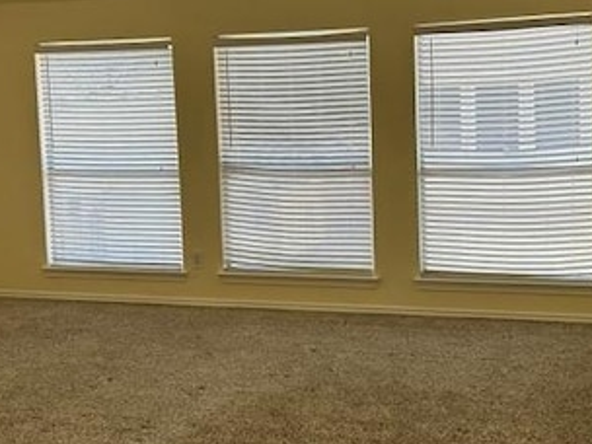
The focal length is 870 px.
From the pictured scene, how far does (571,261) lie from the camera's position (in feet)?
18.1

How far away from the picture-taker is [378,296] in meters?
6.02

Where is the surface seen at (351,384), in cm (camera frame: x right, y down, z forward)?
(29, 84, 451)

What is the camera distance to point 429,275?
5.87 m

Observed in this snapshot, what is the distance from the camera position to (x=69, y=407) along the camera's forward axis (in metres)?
4.33

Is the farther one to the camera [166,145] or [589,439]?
[166,145]

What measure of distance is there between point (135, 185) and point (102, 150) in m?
0.38

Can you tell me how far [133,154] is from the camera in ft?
21.5

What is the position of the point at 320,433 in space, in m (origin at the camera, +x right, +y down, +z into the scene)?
(0.11, 0.93, 3.86)

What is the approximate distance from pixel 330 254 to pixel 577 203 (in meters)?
1.71

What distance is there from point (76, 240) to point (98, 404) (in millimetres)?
2646

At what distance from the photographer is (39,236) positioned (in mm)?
6839

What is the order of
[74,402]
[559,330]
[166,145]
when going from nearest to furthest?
[74,402]
[559,330]
[166,145]

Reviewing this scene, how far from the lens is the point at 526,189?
557 cm

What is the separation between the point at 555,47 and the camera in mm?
5349

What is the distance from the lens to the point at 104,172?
261 inches

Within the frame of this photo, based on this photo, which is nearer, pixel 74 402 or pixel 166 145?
pixel 74 402

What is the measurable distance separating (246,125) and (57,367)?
2171 millimetres

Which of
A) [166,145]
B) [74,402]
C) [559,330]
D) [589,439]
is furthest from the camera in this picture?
[166,145]

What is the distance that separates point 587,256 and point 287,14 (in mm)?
2561

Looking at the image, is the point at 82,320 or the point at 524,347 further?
the point at 82,320

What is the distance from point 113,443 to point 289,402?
87 centimetres

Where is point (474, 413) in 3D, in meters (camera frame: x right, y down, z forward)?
(0.83, 0.89, 4.03)
